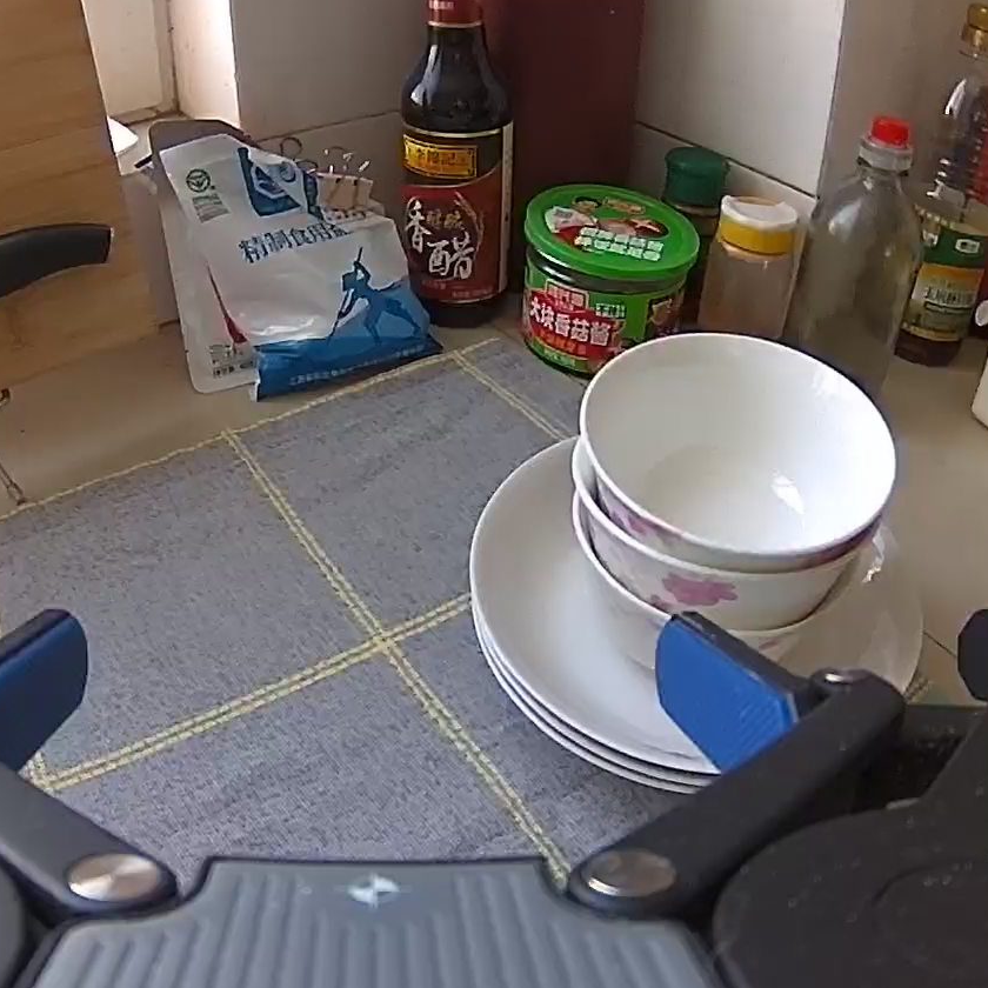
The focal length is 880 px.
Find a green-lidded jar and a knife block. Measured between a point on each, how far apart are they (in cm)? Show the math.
Green-lidded jar: pixel (607, 278), depth ~ 45.6 cm
Knife block: pixel (563, 47), depth ~ 49.0 cm
Offset across the image ~ 14.8 cm
Depth offset = 49.0 - 45.6 = 3.4 cm
Straight-line distance = sqrt(offset across the image**2 + depth offset**2) = sqrt(14.8**2 + 3.4**2) = 15.2 cm
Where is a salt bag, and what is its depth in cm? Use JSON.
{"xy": [291, 261], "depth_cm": 48.2}
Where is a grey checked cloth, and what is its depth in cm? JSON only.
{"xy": [194, 583], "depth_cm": 37.9}
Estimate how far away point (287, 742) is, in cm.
31.1
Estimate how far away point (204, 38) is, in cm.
52.2
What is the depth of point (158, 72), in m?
0.57
